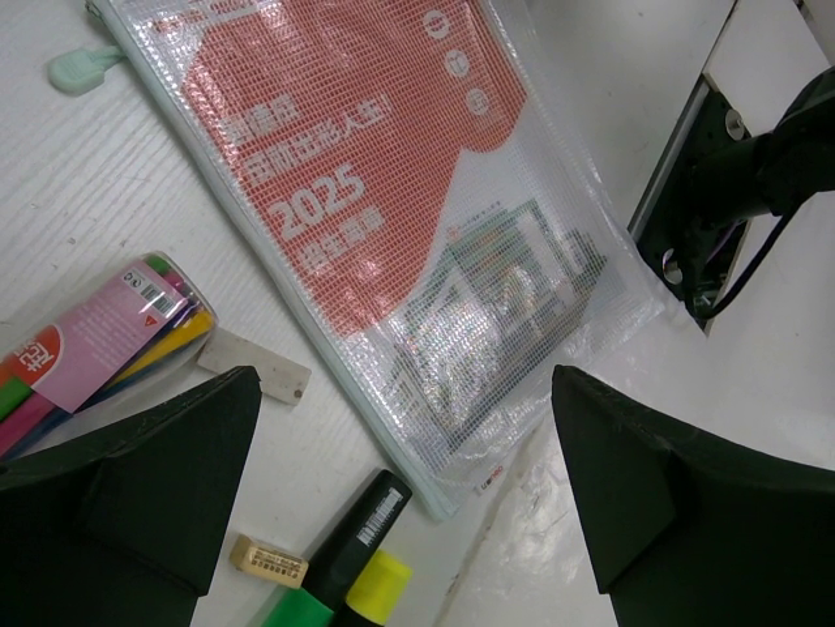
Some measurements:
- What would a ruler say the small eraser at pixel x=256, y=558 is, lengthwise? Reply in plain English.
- Measured end to end, the small eraser at pixel x=256, y=558 is approximately 37 millimeters.
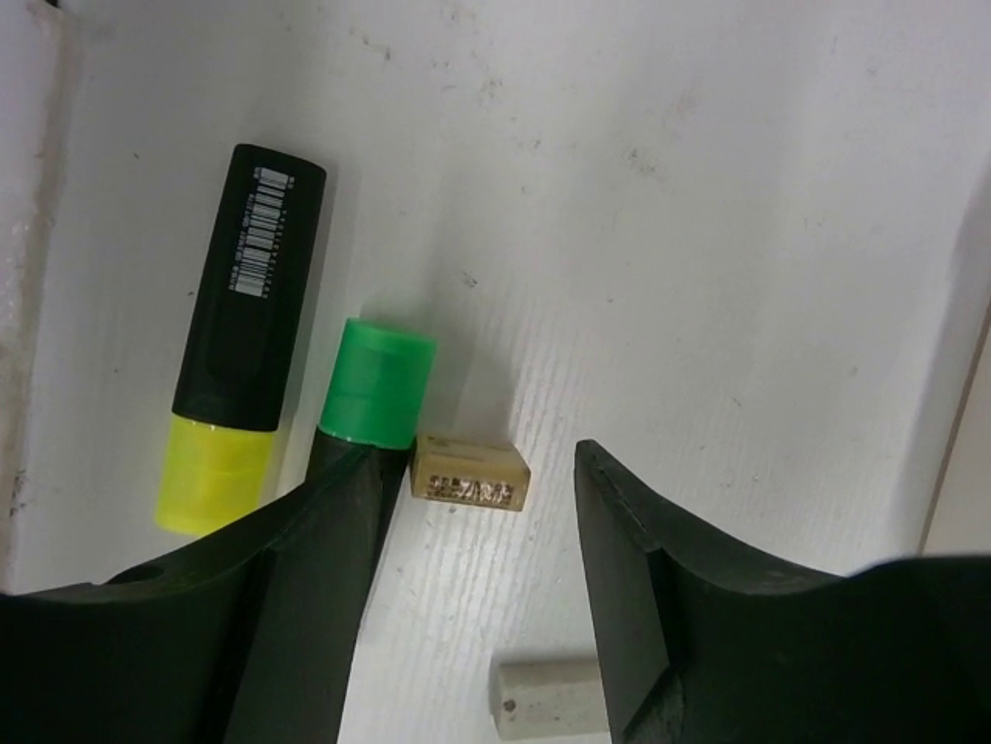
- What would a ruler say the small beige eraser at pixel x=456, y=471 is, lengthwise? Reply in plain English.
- Measured end to end, the small beige eraser at pixel x=456, y=471 is approximately 32 millimeters.
